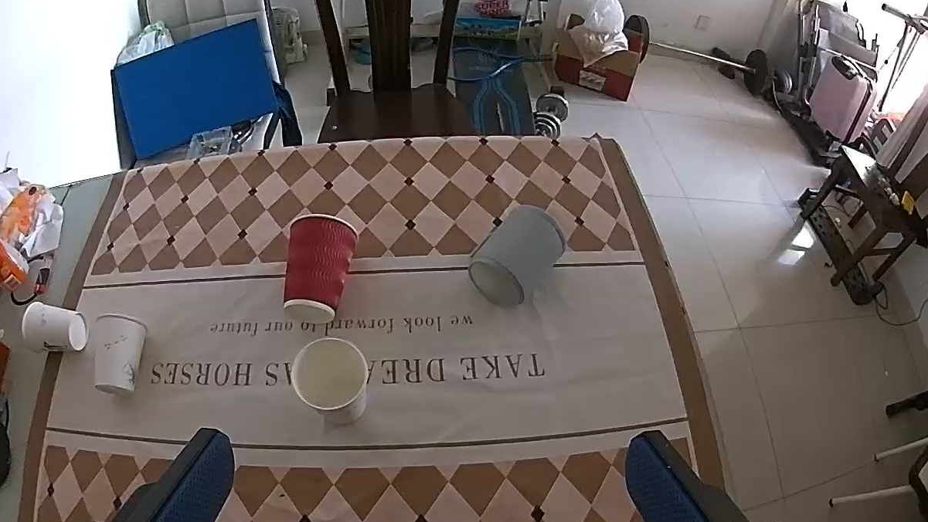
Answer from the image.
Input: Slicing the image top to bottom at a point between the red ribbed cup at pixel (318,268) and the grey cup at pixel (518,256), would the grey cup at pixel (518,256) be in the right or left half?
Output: right
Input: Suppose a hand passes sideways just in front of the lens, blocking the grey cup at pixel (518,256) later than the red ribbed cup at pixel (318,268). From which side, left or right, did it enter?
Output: left
